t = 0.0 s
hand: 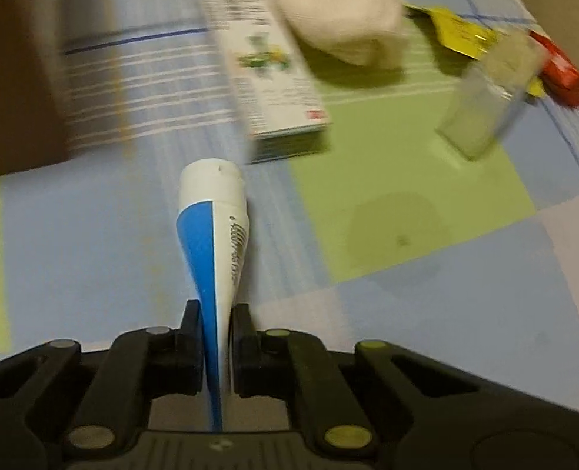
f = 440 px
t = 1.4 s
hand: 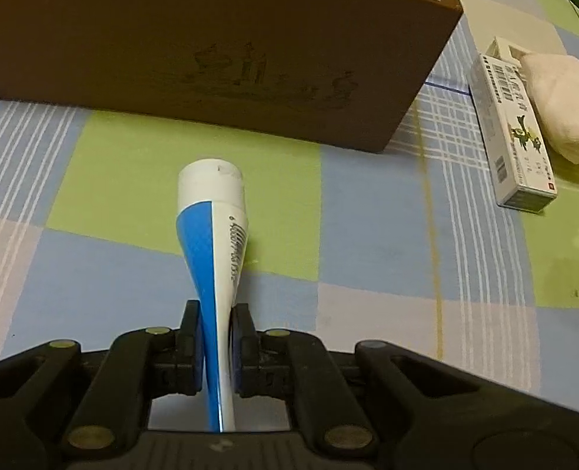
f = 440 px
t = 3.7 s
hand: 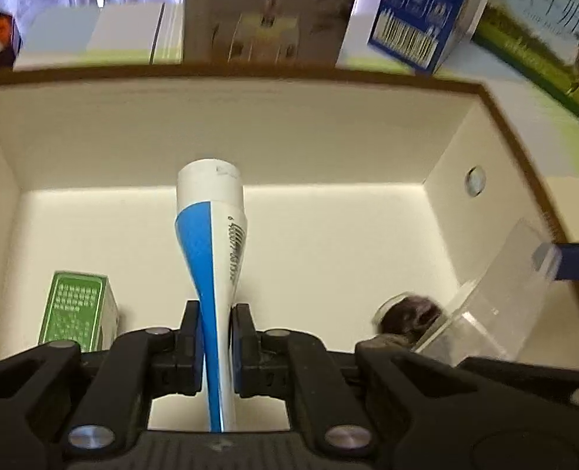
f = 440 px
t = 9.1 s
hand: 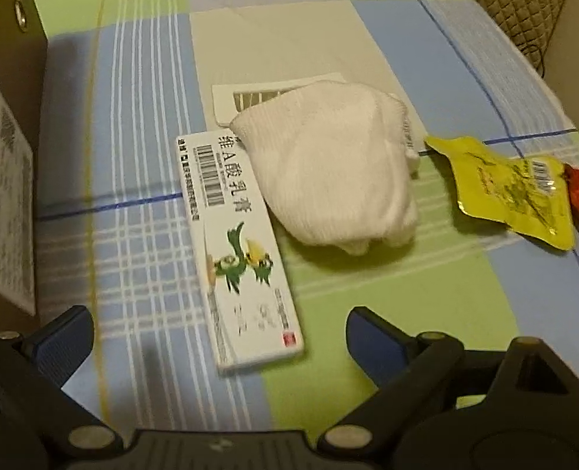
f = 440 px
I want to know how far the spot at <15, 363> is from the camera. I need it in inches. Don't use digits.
Three inches
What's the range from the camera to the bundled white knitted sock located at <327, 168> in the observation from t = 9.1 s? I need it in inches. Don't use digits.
Eight inches
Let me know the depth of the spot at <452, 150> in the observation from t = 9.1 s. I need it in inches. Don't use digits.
Eleven inches
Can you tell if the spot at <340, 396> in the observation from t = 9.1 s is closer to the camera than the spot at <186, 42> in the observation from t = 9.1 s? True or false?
True
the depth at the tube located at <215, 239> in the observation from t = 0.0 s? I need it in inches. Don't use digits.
Six inches
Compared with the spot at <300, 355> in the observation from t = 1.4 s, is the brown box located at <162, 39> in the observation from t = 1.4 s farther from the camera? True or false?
True
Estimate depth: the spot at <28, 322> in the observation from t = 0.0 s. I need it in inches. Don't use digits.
Six inches
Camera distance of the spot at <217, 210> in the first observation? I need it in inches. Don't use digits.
Six inches
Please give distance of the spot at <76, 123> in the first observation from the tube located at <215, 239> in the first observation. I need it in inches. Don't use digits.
Five inches
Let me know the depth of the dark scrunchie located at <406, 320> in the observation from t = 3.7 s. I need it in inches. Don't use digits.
Eleven inches
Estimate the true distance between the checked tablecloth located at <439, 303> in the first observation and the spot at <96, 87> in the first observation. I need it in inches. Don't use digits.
Eight inches
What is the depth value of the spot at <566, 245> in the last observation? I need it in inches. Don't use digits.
Ten inches
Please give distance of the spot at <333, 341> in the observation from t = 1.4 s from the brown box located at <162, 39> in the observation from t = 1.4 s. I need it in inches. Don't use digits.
Seven inches
